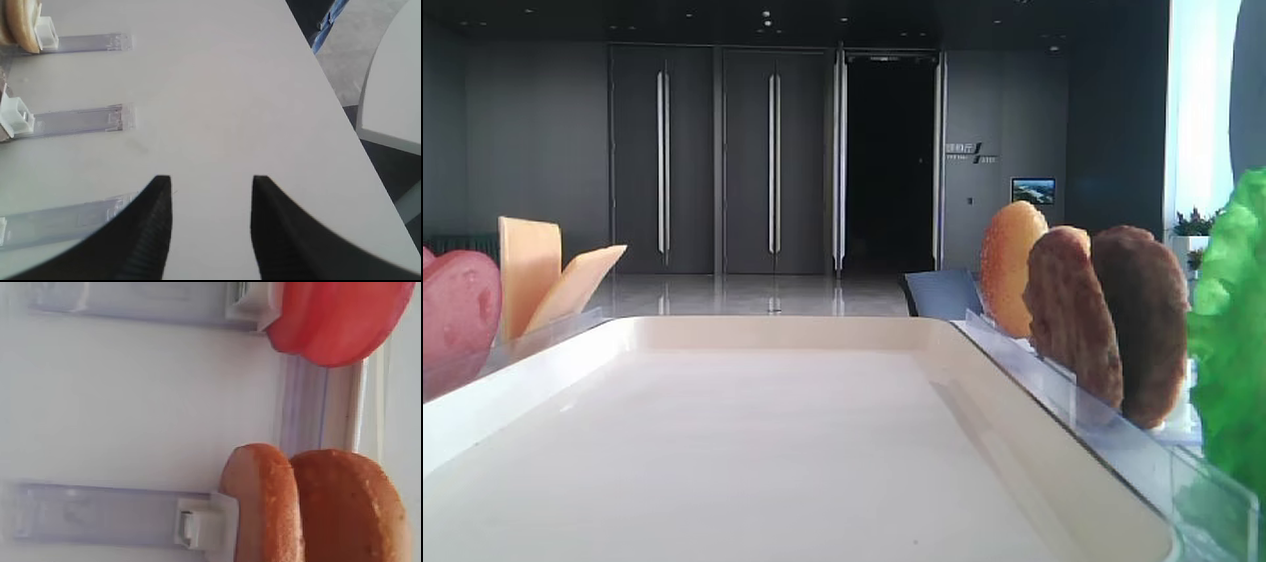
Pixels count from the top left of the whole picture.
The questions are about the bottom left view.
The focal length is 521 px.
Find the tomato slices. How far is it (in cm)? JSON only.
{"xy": [345, 291], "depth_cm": 23.4}
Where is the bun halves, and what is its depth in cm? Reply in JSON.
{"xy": [329, 547], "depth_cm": 24.1}
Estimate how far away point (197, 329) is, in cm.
30.0
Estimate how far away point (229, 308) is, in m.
0.294
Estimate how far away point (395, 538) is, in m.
0.217
